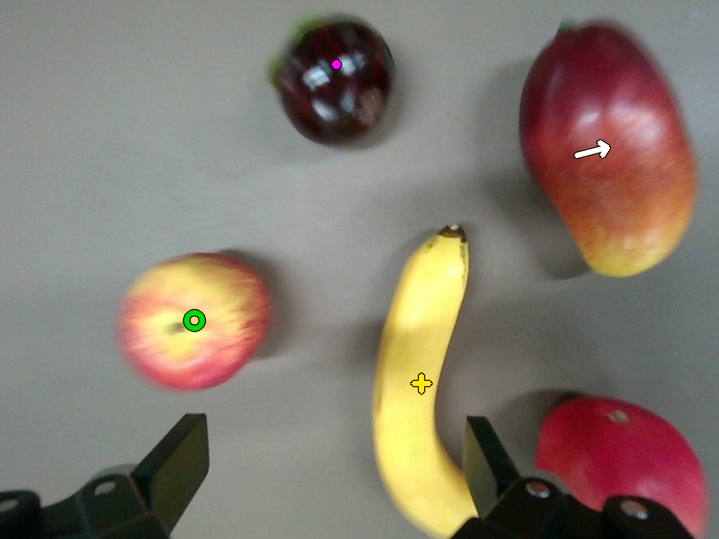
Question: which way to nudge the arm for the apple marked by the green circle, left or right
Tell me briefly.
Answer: I'm going with left.

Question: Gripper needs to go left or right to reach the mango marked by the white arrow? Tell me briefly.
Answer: Right, I think.

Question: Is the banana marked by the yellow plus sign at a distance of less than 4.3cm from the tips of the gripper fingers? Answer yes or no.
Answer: no

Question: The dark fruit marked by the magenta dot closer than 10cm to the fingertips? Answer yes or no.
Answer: no

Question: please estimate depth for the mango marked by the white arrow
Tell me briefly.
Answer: I'd say 18.9cm.

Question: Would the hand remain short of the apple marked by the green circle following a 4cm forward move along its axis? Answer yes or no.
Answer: yes

